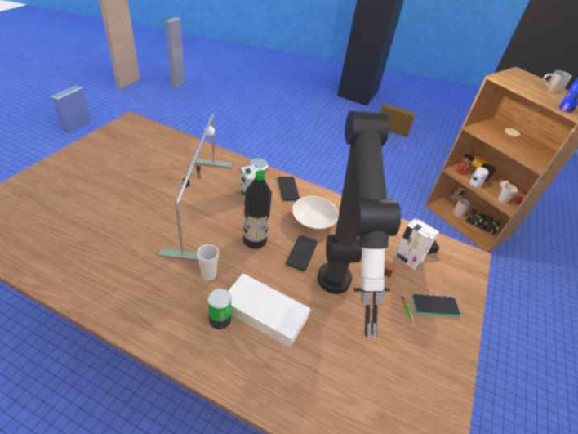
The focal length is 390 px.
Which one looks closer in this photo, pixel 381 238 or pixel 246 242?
pixel 381 238

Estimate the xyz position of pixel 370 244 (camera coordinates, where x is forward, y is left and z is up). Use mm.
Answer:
(904, -189, -64)

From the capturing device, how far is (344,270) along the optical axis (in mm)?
1260

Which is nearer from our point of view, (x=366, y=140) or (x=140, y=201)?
(x=366, y=140)

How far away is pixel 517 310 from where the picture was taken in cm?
215.6

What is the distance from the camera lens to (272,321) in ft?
3.774

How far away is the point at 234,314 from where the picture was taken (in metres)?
1.198

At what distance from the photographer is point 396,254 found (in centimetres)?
145.1

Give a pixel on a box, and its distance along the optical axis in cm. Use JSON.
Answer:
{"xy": [268, 310], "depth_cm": 117.7}

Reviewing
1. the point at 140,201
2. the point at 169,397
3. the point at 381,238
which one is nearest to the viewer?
the point at 381,238

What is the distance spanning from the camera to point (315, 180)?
2.802m

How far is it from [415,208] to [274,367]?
1899 millimetres

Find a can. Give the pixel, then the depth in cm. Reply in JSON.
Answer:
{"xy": [220, 308], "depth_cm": 109.0}

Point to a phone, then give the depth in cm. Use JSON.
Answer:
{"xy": [435, 305], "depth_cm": 131.1}

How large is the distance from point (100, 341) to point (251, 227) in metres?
0.993

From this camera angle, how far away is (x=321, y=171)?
288.8 centimetres

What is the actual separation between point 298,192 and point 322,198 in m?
0.120

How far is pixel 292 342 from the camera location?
1.156 metres

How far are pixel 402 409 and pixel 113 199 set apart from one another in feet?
4.059

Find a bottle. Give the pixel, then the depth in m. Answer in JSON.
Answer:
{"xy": [256, 212], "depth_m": 1.287}

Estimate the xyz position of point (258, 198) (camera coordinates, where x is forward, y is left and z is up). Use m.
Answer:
(1.251, 0.098, 0.060)
